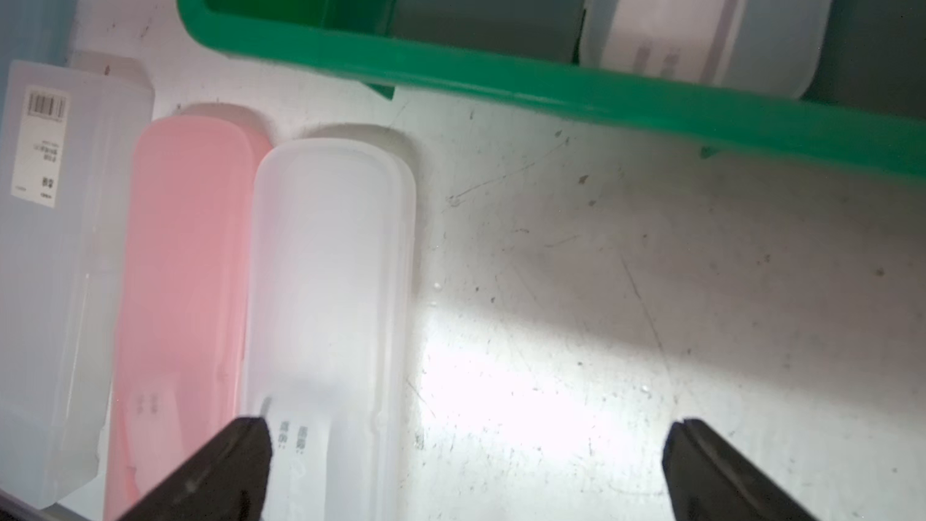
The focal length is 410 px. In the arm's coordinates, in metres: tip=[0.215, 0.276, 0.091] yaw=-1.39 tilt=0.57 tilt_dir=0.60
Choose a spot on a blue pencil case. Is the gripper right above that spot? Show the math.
Blue pencil case: at (7, 32)
Spot straight below the gripper: (532, 349)
Offset right in the image ~ -0.289 m
Offset up in the image ~ 0.146 m
Image right, in the arm's axes = (cos(yaw), sin(yaw)) = (cos(-1.39), sin(-1.39)) = (0.180, -0.984)
Image up, in the arm's axes = (-sin(yaw), cos(yaw)) = (0.984, 0.180)
Move = offset right * image right + offset up * image up = -0.289 * (0.180, -0.984) + 0.146 * (0.984, 0.180) = (0.092, 0.311) m
Goal = tip + move = (0.215, 0.276) + (0.092, 0.311) = (0.307, 0.587) m
Distance to move = sqrt(0.092**2 + 0.311**2) = 0.324 m
Lined up (within 0.02 m)? 0.324 >= 0.02, so no
